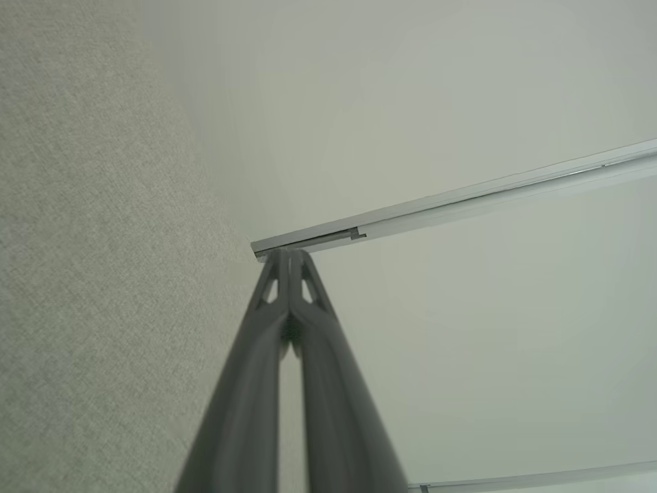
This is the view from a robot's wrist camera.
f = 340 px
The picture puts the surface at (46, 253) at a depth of 6 inches.
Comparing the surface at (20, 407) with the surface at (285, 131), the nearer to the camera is the surface at (20, 407).
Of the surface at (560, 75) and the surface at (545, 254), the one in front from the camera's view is the surface at (560, 75).
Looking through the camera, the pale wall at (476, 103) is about 24 inches away.
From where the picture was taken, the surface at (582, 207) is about 26 inches away.
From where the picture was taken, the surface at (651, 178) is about 24 inches away.
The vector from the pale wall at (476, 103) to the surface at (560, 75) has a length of 6 inches.
